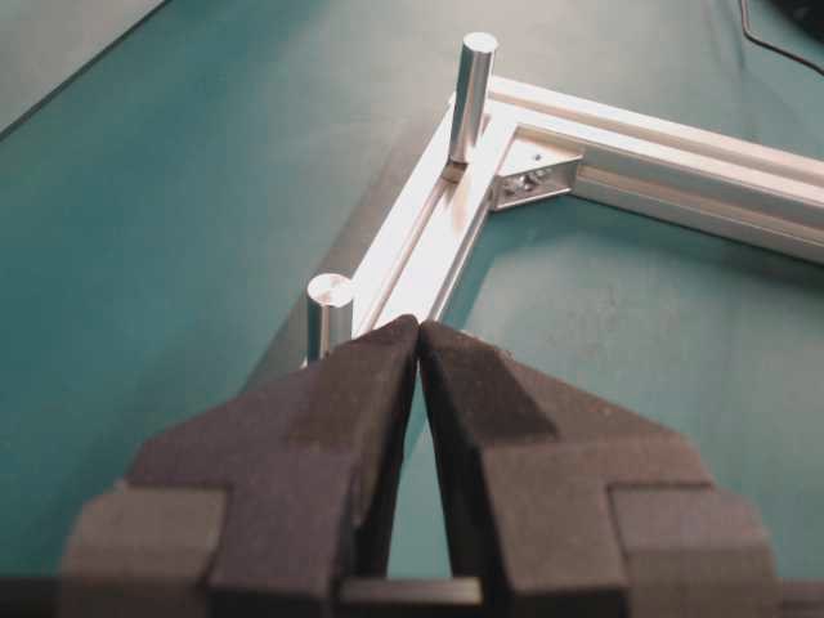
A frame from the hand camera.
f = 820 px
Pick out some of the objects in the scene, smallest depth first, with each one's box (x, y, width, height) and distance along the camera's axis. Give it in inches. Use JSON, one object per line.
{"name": "silver metal cylinder", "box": [306, 273, 48, 89], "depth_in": 8.0}
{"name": "silver metal cylinder", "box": [449, 32, 49, 133], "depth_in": 11.4}

